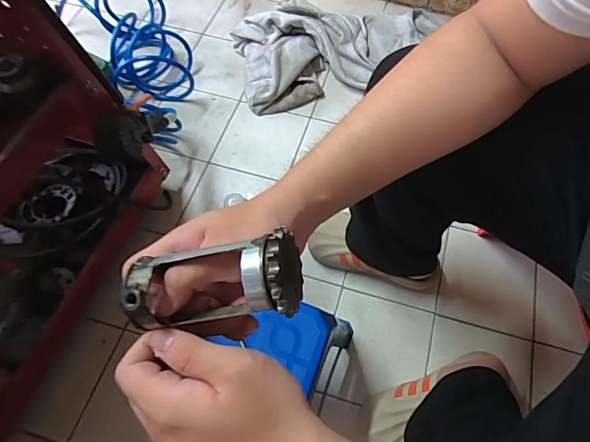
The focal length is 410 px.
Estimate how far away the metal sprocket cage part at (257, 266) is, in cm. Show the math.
Endpoints: (121, 293), (301, 270)
Physical size ≈ 12.0 cm
Size in the image = √((301 − 121)² + (293 − 270)²) = 181 px
Distance = focal length × physical size ÷ size in the image = 410 × 12.0 ÷ 181 = 27.2 cm
